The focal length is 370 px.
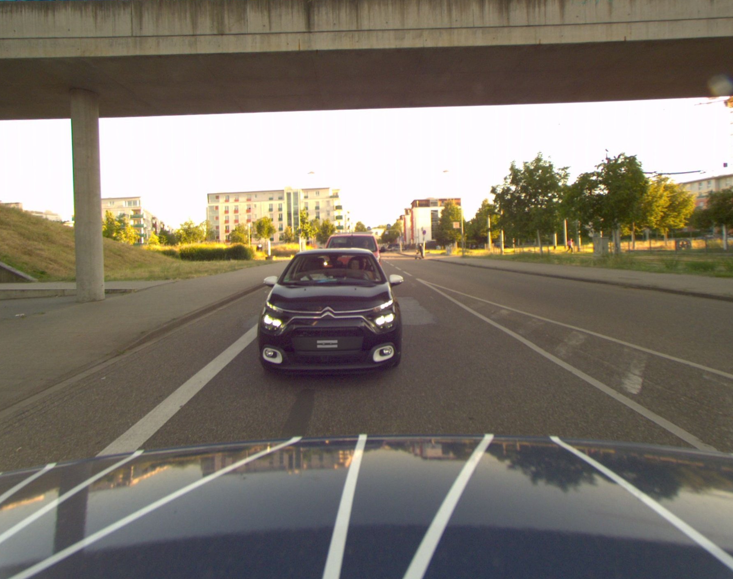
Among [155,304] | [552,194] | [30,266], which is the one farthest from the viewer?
[552,194]

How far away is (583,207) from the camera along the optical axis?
2059 cm

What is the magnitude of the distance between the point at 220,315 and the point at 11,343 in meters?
3.61

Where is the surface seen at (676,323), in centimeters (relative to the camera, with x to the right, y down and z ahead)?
(611, 63, 752)

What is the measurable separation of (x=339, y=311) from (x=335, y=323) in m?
0.39

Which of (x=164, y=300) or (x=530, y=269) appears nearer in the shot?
(x=164, y=300)

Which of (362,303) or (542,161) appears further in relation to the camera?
(542,161)

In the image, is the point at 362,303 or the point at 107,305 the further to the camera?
the point at 107,305

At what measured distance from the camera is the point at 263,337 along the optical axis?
420 cm

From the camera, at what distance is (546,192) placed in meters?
26.1

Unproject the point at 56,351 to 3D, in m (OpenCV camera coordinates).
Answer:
(-4.74, 0.93, 5.81)

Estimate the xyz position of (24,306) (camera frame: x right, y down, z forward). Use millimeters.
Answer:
(-9486, 443, 10392)

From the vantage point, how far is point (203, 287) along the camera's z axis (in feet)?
44.1

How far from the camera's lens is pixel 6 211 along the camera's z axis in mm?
21539

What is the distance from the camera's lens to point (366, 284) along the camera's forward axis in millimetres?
6628

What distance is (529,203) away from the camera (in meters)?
26.7

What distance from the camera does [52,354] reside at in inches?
226

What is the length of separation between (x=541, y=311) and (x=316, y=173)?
31.0 metres

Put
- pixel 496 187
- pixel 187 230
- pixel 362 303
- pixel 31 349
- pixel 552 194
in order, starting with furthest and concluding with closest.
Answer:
pixel 187 230 → pixel 496 187 → pixel 552 194 → pixel 31 349 → pixel 362 303

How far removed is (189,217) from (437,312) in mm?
71192

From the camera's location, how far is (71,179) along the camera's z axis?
9.22 meters

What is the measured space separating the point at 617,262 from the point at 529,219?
788cm

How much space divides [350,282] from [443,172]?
3307 centimetres
